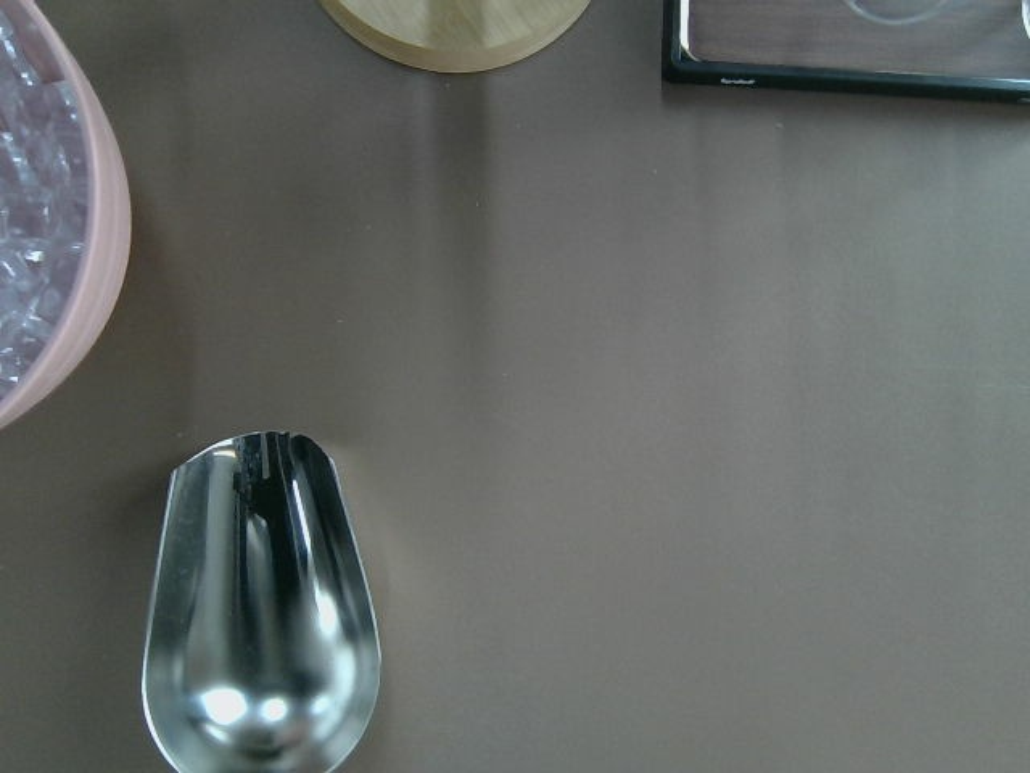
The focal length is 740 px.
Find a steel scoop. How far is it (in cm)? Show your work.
Position in the image: (263, 640)
Edge pixels: (152, 603), (370, 603)
Apparent span = 370 - 152 = 218 px
Real span ≈ 8.9 cm
Distance from the camera = focal length * real span / apparent span = 740 * 8.9 / 218 = 30.2 cm
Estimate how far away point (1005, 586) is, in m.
0.355
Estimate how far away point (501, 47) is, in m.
0.331
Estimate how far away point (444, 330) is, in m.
0.340
